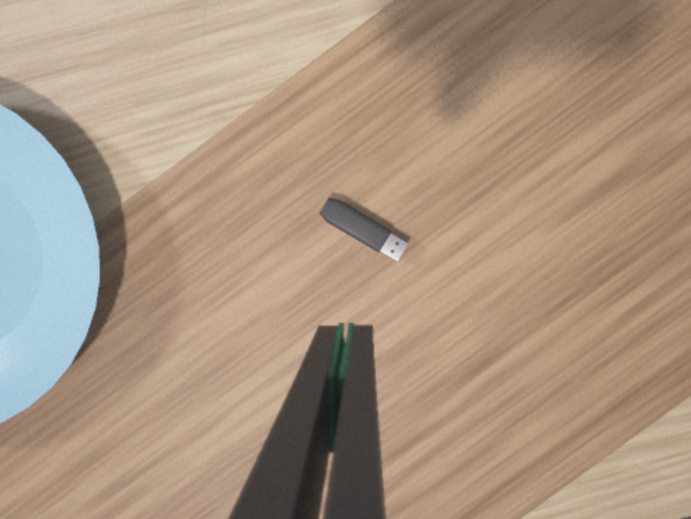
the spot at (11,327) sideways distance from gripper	8.0 inches to the left
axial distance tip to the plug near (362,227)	6.5 inches
